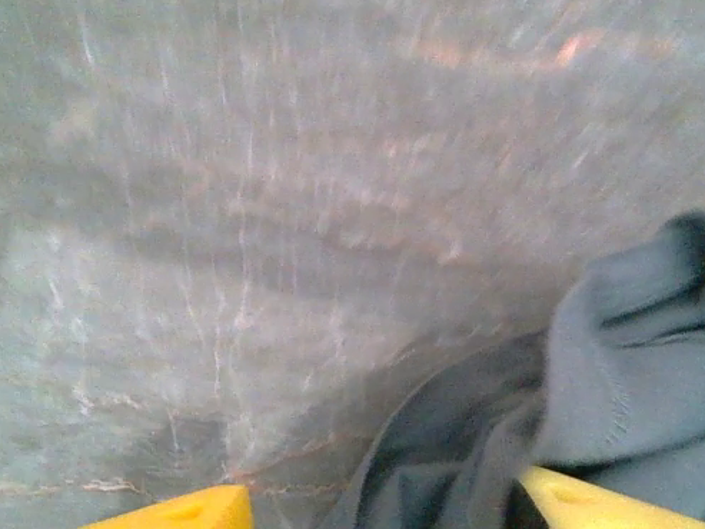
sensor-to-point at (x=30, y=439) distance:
17.8 cm.
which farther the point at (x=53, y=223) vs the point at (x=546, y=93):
The point at (x=546, y=93).
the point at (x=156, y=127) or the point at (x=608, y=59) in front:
The point at (x=156, y=127).
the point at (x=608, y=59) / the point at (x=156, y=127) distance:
23.7 cm.
